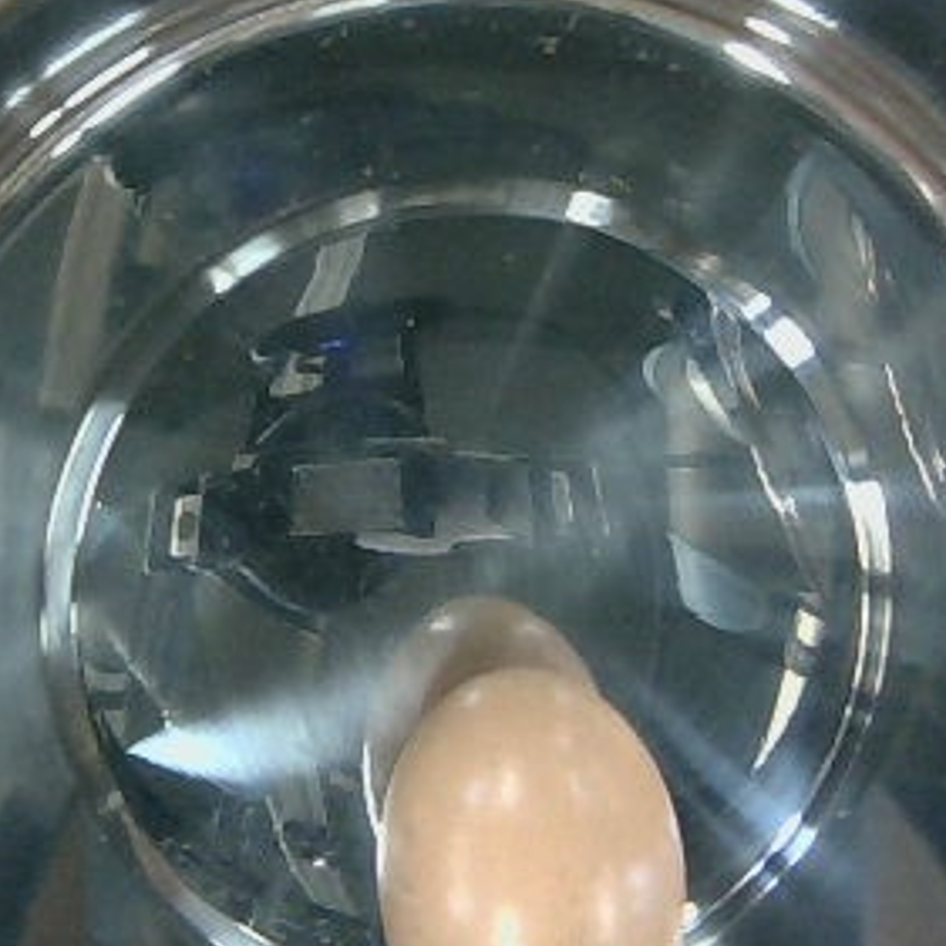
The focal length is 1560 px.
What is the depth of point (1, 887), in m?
0.129
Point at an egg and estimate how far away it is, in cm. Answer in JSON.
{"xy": [530, 853], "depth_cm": 21.1}
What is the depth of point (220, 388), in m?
0.251
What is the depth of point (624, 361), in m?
0.253
